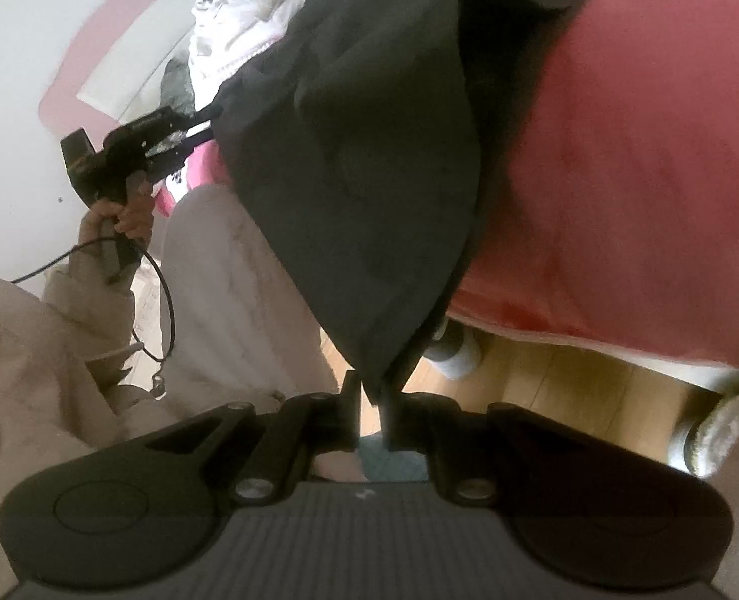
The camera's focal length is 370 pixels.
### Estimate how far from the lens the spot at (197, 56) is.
About 606mm

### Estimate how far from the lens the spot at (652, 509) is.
About 41mm

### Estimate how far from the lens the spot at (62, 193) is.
About 884mm

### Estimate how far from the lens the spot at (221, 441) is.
About 69mm

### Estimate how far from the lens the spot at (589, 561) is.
About 36mm

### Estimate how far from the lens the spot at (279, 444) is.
About 71mm

